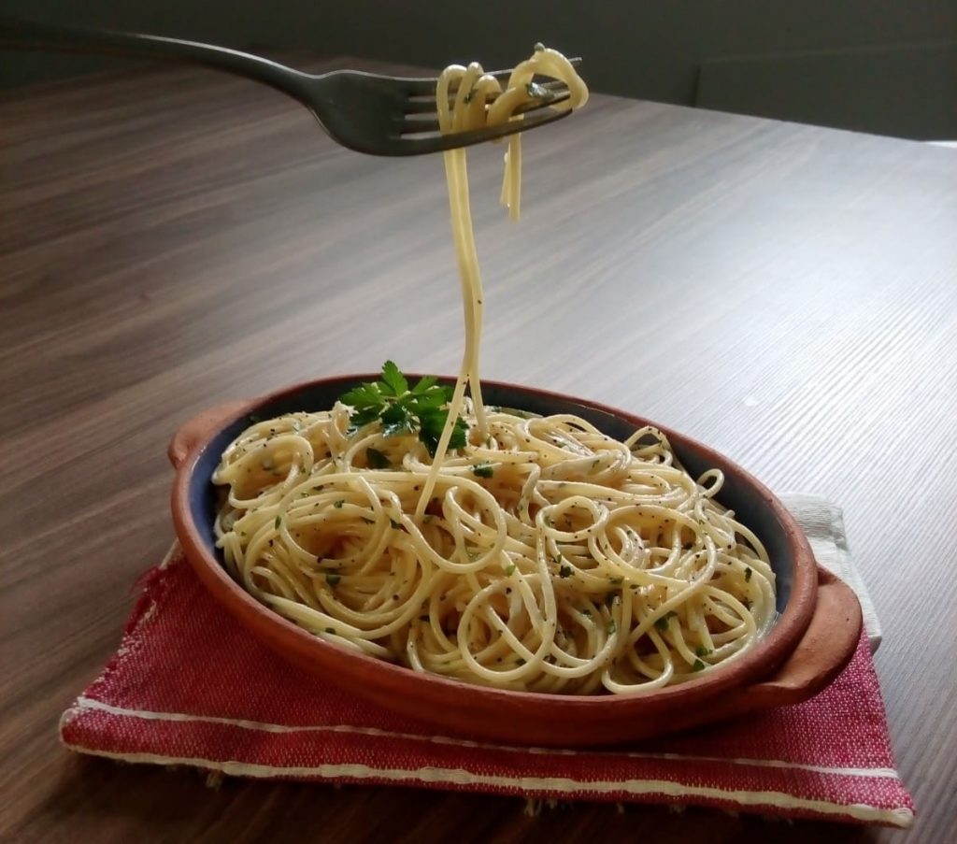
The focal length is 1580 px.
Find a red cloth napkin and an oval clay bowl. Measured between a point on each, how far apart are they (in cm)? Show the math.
Red cloth napkin: pixel (359, 740), depth ≈ 54.8 cm
Oval clay bowl: pixel (533, 714), depth ≈ 51.6 cm
Gap across the image ≈ 6.1 cm
Depth gap = 54.8 − 51.6 = 3.2 cm
Total distance = √(gap across the image² + depth gap²) = √(6.1² + 3.2²) = 6.9 cm
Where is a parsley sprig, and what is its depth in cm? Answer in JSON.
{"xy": [405, 407], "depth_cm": 64.1}
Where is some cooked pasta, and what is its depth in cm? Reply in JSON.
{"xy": [491, 513], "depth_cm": 61.7}
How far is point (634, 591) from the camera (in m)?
0.594
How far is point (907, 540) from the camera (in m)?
0.696
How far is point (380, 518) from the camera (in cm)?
60.7
